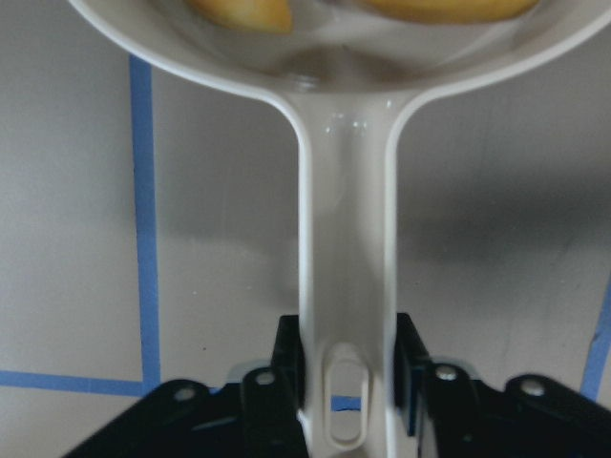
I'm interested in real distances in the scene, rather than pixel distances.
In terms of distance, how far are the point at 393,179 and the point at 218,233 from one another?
0.101m

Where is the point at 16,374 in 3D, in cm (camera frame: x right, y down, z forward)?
(-16.3, 8.1, 24.5)

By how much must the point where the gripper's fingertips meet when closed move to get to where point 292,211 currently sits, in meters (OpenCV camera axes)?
(-0.021, -0.047, 0.058)

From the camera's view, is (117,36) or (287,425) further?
(117,36)

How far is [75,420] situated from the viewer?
25.2cm

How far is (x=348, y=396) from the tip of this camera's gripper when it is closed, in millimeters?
98

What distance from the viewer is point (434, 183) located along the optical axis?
0.697 feet

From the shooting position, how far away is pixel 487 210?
0.215 m

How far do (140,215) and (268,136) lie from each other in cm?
7.4

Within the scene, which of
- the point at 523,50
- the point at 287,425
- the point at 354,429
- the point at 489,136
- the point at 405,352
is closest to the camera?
the point at 287,425

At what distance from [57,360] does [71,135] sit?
122mm

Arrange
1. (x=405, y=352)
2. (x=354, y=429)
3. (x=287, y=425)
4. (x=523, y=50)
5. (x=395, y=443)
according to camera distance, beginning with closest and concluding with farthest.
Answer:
(x=287, y=425) → (x=405, y=352) → (x=395, y=443) → (x=523, y=50) → (x=354, y=429)

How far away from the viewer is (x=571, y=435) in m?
0.089

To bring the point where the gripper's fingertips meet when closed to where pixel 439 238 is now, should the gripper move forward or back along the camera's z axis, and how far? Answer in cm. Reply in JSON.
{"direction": "forward", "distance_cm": 6.0}

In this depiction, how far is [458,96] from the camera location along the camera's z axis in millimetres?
202

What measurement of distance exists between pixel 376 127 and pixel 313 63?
0.185 ft

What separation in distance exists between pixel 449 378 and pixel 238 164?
14.2 centimetres

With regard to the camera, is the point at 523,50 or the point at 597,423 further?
the point at 523,50

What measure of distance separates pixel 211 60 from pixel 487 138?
128mm

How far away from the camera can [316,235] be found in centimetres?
15.6

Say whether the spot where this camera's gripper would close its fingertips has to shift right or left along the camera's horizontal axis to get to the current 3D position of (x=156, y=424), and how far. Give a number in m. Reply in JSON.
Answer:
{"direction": "left", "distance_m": 0.044}

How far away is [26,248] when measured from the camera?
0.738ft

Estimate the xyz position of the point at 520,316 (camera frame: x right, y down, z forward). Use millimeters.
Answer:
(107, 46, 230)

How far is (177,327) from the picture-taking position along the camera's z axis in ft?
0.772

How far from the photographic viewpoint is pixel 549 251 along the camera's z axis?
0.220 metres

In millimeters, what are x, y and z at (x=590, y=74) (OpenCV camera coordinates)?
(123, -68, 198)

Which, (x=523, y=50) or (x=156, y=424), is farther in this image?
(x=523, y=50)
